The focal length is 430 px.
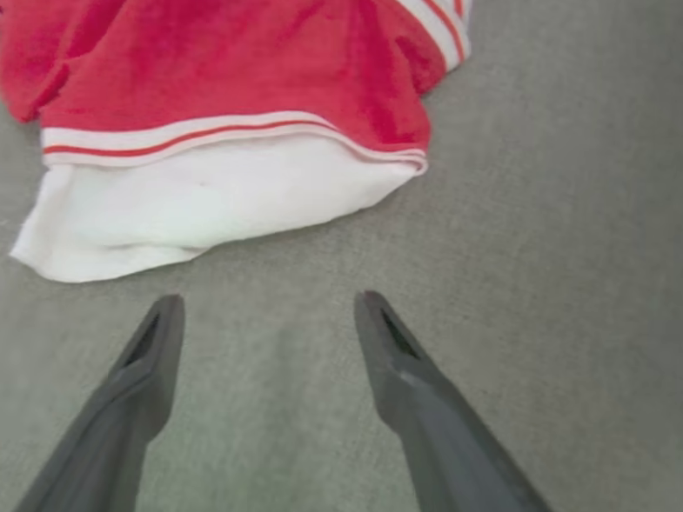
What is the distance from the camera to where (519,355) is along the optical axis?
18.6cm

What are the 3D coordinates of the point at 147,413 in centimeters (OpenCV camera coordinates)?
(-3.4, 2.8, 7.3)

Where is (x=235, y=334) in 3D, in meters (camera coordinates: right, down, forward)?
(-0.044, 0.033, 0.177)

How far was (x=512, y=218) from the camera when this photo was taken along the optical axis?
19.9 centimetres

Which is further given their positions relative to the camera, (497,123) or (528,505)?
(497,123)

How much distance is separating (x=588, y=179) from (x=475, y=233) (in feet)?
0.20

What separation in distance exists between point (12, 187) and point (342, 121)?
0.584 feet

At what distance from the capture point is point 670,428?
0.609 ft

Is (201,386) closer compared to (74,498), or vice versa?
(74,498)

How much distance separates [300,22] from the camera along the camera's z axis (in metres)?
0.20

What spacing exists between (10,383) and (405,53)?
0.23 meters

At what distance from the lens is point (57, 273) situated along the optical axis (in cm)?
18.4

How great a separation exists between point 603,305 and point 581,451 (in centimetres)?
5.9

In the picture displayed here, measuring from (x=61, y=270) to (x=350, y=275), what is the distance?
134 millimetres

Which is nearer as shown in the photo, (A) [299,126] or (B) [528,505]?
(B) [528,505]

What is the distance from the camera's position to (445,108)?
0.690 ft

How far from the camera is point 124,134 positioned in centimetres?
18.8

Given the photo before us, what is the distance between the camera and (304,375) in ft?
0.57

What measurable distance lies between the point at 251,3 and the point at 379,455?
8.25 inches

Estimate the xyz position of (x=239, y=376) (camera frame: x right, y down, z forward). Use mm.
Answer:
(-41, 49, 173)

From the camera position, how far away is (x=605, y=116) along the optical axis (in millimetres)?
219
